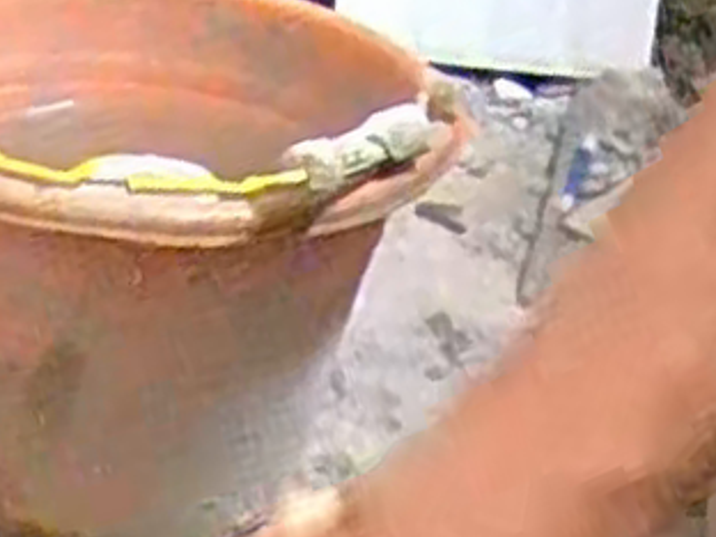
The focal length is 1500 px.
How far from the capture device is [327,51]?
78.0 centimetres

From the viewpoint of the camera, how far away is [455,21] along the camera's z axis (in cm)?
124.5

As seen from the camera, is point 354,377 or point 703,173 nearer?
point 703,173

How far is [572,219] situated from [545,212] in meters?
0.020

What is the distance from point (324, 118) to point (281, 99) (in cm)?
2.5

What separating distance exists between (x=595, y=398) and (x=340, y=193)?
8.65 inches

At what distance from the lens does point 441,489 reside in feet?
1.103

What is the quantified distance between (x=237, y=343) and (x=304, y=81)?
22.1 centimetres

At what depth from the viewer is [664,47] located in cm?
131.0

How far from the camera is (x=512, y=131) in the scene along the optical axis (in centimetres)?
118.3

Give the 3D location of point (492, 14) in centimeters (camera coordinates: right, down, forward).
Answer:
(11.1, -21.0, 125.2)

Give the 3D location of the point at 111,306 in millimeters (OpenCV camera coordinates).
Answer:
(-92, 14, 561)

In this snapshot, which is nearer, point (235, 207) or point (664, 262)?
point (664, 262)

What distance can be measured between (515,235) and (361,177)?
0.498 metres

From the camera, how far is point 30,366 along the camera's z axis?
57.0cm

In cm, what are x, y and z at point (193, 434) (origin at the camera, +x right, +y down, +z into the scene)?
(-6.8, 6.9, 62.6)

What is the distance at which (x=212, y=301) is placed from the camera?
1.886ft

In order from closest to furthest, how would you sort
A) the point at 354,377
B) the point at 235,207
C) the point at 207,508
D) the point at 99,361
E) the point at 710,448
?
the point at 710,448 < the point at 235,207 < the point at 99,361 < the point at 207,508 < the point at 354,377

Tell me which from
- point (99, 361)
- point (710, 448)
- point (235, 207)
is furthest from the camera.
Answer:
point (99, 361)

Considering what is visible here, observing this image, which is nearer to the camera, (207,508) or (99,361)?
(99,361)

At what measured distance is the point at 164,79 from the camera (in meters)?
0.772

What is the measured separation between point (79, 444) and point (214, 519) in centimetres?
8.7

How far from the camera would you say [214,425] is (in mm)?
630
